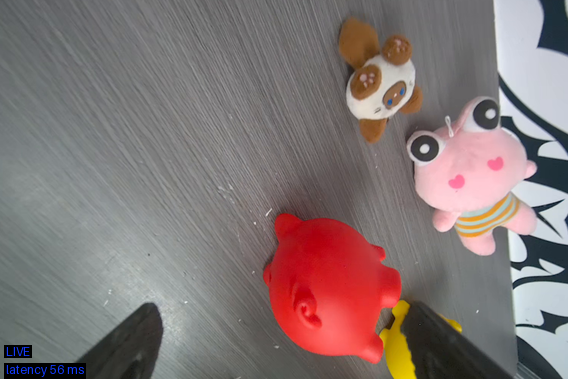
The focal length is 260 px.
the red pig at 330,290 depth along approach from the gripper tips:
7.2 centimeters
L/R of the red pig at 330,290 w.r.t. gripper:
right
